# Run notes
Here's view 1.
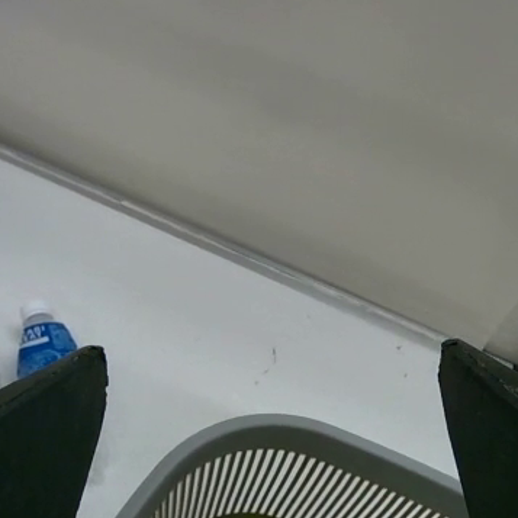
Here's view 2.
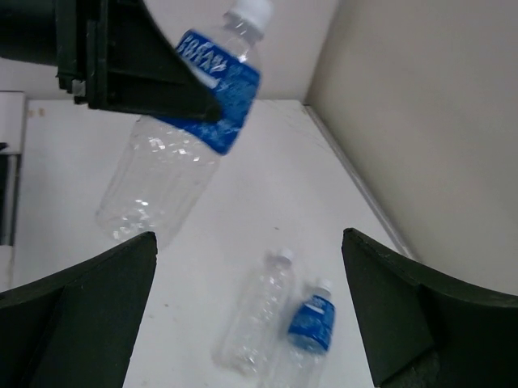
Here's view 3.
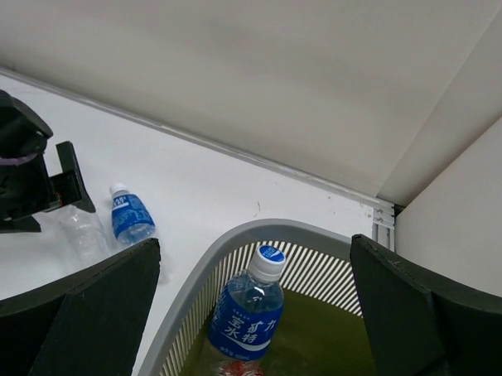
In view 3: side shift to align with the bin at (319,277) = Right by 6 cm.
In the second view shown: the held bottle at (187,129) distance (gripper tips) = 11 cm.
